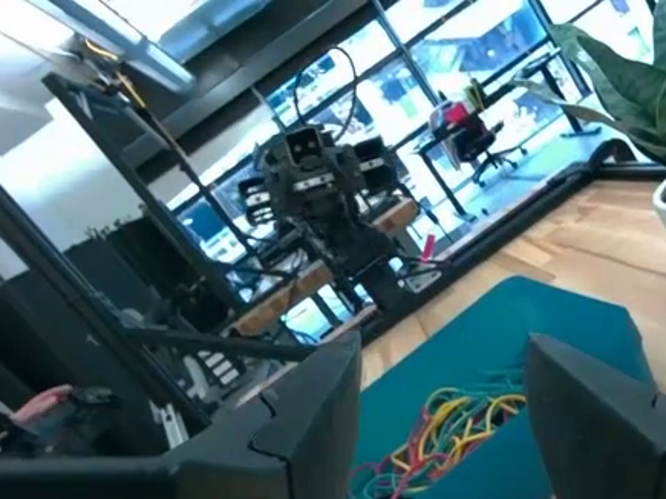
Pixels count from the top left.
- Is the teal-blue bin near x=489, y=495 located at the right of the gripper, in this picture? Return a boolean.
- true
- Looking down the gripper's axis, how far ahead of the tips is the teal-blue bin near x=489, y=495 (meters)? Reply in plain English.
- The forward distance from the fingertips along the gripper's pointing direction to the teal-blue bin near x=489, y=495 is 0.136 m.
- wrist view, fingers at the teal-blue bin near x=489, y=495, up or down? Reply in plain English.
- The gripper, to aim squarely at the teal-blue bin near x=489, y=495, must move in the image down.
